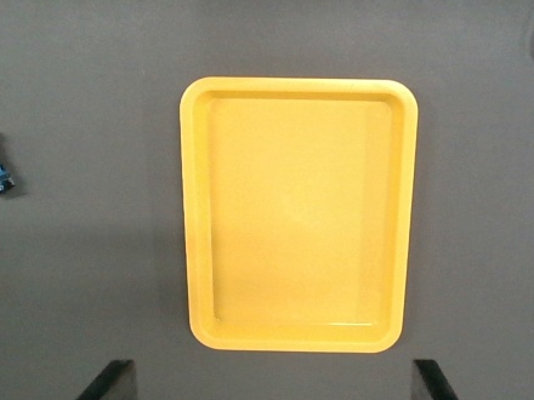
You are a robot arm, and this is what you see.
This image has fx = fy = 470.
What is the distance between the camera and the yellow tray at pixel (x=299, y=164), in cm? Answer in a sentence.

Looking through the camera, the yellow tray at pixel (x=299, y=164) is about 55.8 cm away.

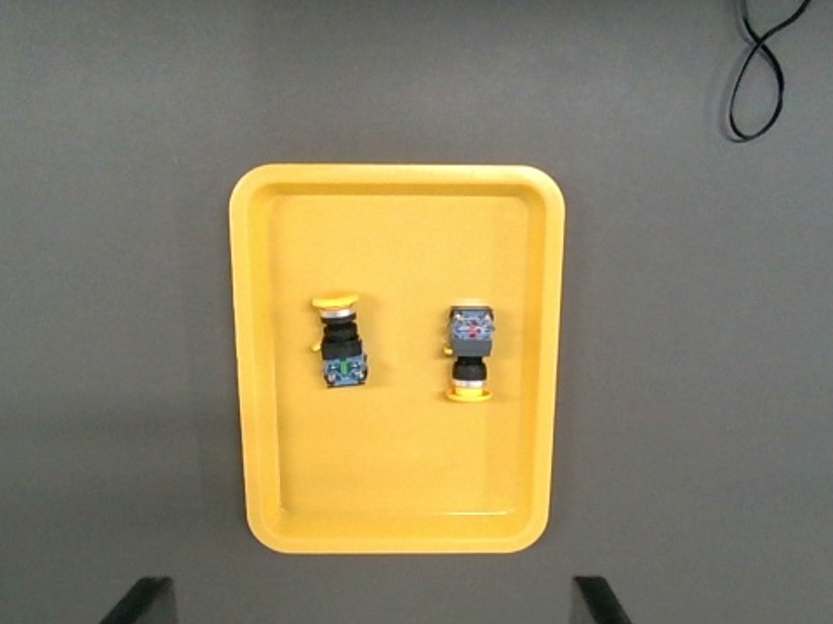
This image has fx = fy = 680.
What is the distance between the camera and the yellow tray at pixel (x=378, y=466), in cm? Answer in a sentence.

Looking through the camera, the yellow tray at pixel (x=378, y=466) is about 60.6 cm away.

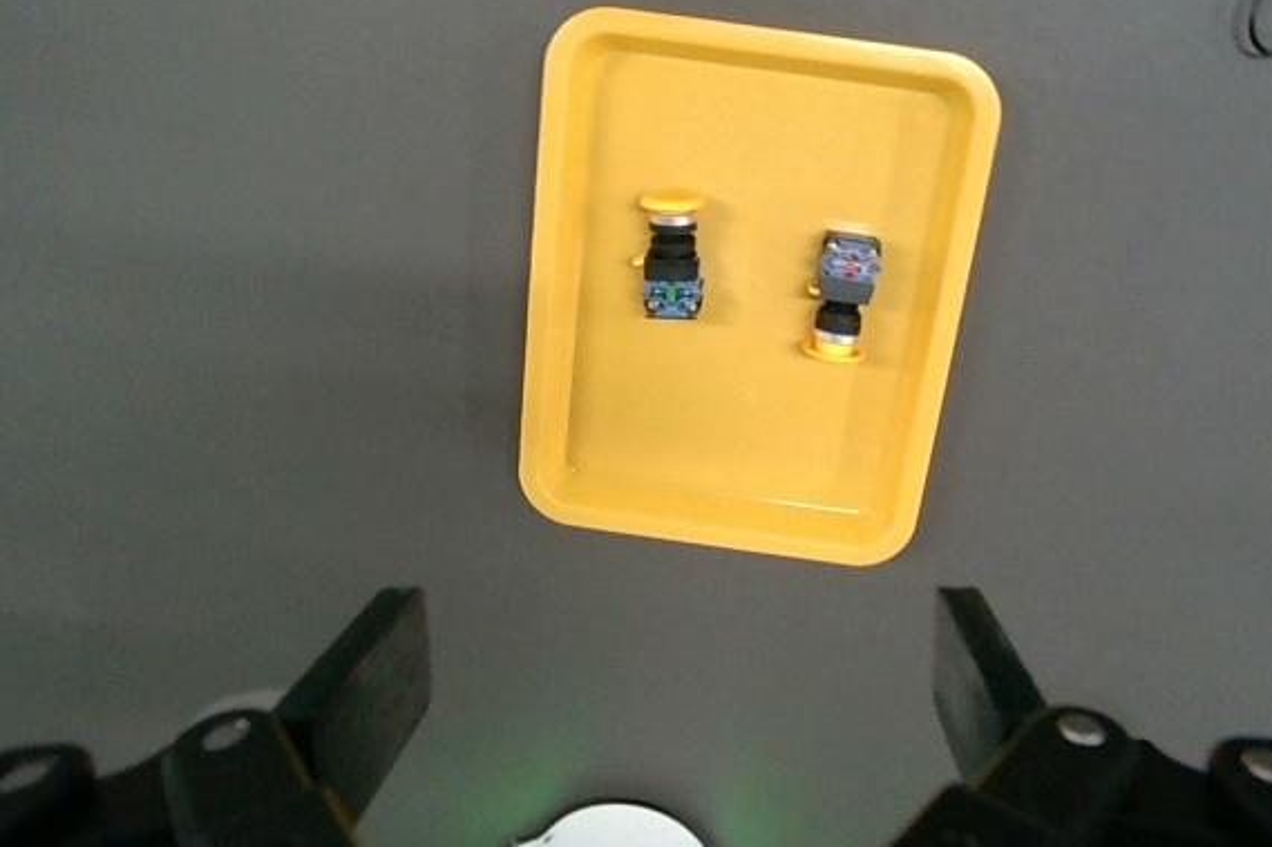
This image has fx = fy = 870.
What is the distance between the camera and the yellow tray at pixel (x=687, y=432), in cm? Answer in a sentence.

Looking through the camera, the yellow tray at pixel (x=687, y=432) is about 58.7 cm away.

